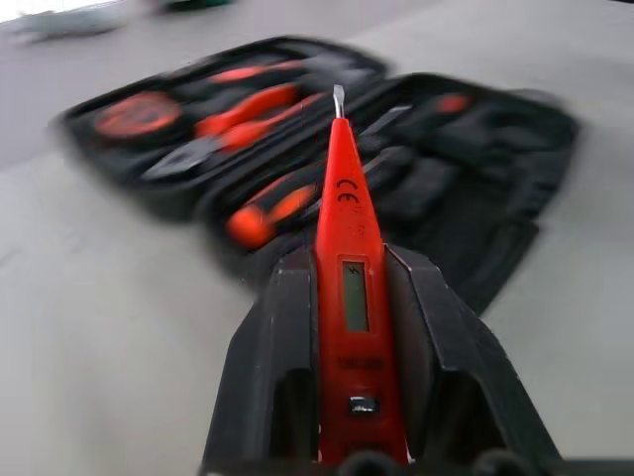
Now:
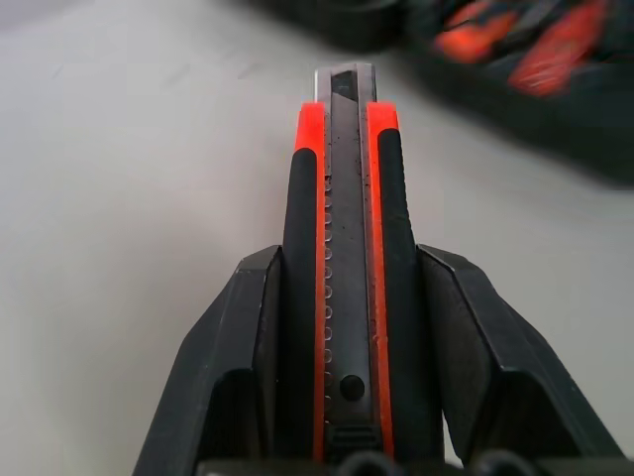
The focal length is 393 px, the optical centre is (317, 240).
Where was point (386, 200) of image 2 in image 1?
moved
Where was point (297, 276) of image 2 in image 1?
moved
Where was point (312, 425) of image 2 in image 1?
moved
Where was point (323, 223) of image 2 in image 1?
moved
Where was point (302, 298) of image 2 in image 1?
moved
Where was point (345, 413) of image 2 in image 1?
moved
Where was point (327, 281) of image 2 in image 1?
moved
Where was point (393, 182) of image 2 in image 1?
moved
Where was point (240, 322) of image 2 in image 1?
on the gripper
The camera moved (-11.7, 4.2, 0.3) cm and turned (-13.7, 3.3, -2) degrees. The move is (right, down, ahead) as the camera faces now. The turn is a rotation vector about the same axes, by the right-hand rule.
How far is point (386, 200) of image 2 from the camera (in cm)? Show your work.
In image 1: it moved, so can't triangulate
Estimated depth ≈ 9.7 cm
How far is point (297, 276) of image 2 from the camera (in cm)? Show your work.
In image 1: it moved, so can't triangulate
Estimated depth ≈ 8.7 cm
